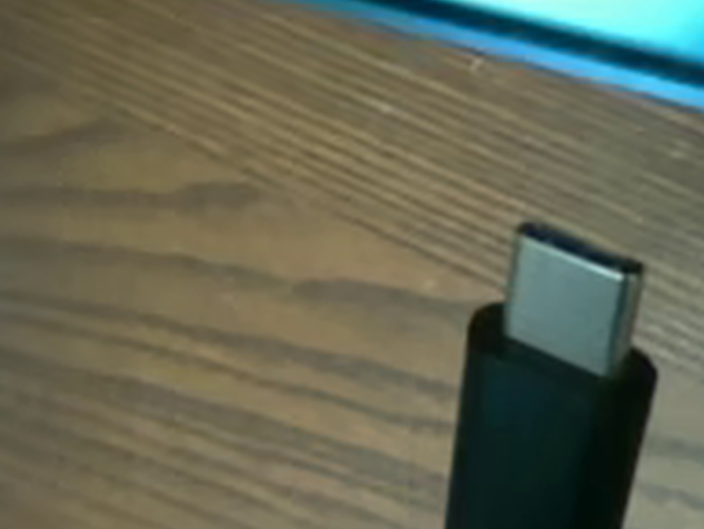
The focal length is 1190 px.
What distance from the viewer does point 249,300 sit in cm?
29.1

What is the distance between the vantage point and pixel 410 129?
10.75 inches

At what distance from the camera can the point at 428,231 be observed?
0.270m

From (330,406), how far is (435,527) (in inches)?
1.49

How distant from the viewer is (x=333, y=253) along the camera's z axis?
0.281 m

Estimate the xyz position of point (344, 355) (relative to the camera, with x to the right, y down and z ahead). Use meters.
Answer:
(-0.001, 0.021, 0.278)

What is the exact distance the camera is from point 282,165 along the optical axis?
0.288 meters

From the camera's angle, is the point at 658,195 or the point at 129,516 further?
the point at 129,516

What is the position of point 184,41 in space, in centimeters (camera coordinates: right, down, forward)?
(-4.0, -5.4, 30.2)

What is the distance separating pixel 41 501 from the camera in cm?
31.7

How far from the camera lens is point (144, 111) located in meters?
0.307

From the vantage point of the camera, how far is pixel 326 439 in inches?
11.01

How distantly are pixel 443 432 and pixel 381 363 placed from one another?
2.2 cm

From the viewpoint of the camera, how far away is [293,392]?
284mm

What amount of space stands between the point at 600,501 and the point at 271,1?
22.8cm

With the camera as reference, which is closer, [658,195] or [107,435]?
[658,195]

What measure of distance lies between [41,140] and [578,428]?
0.264 meters

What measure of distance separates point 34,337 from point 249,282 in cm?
6.6

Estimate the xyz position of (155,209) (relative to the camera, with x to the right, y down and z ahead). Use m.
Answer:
(-0.048, -0.013, 0.304)

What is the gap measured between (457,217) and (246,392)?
68 mm
